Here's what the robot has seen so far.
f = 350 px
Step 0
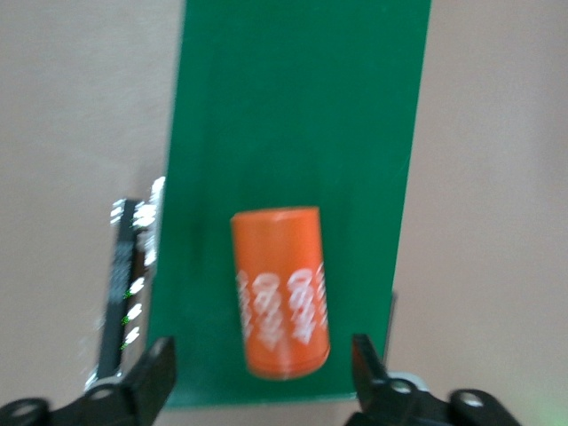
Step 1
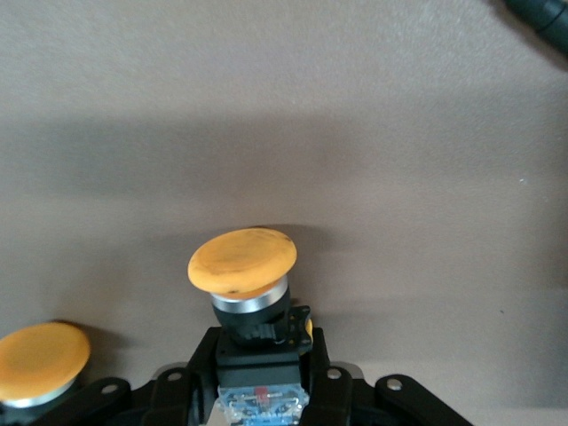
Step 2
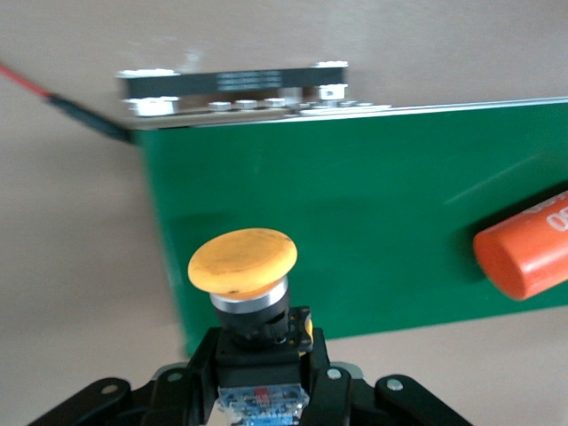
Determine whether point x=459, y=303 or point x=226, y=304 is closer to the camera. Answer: point x=226, y=304
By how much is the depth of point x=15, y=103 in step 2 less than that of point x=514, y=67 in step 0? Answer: 115 millimeters
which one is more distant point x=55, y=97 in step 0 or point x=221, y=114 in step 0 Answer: point x=55, y=97 in step 0
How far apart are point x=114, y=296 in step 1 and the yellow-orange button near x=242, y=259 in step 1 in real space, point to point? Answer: 76 millimeters
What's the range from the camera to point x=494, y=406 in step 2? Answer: 399 millimeters
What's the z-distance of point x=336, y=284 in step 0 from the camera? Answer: 216 millimeters
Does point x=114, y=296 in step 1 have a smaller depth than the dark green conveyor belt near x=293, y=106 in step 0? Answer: yes
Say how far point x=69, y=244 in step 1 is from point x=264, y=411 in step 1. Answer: 108 millimeters
